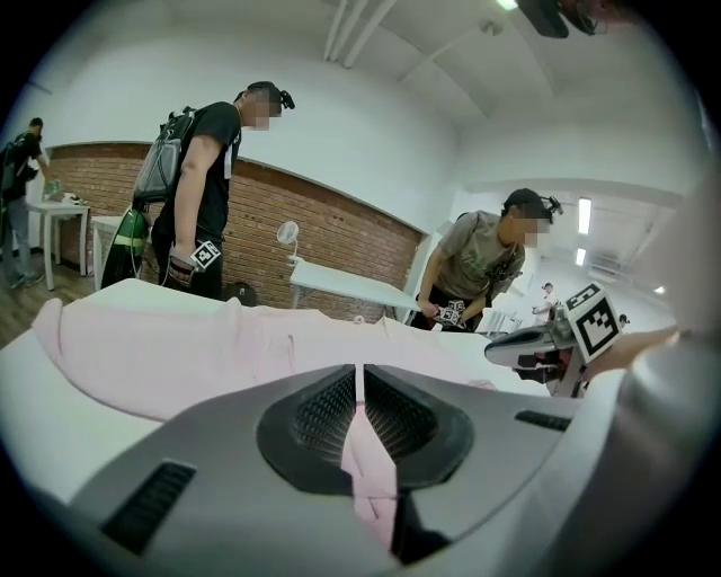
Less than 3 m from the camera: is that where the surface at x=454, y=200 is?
yes
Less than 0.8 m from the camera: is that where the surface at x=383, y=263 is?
no
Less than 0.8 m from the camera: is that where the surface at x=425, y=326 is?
no
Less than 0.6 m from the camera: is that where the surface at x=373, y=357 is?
yes
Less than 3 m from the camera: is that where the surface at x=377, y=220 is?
yes
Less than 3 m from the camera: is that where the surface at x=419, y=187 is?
yes
